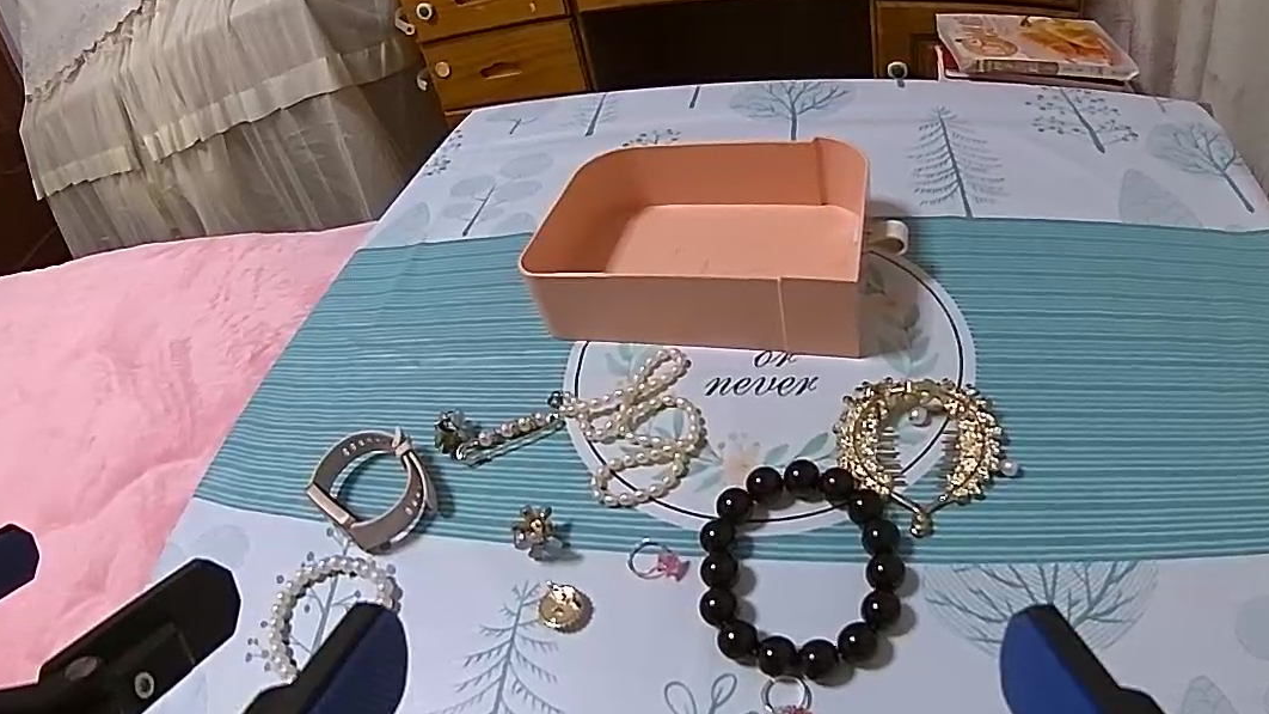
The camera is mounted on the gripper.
**Question:** What is wider in real life, the jewelry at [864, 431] or the peach tray at [685, 242]?
1) the peach tray
2) the jewelry
**Answer:** 1) the peach tray

**Question:** The peach tray at [685, 242] stays where it is. Does the jewelry need to move up or down in the image to get there?
1) down
2) up
**Answer:** 2) up

**Question:** With the gripper camera fixed, should the jewelry be shifted right or left to centre it horizontally?
1) left
2) right
**Answer:** 1) left

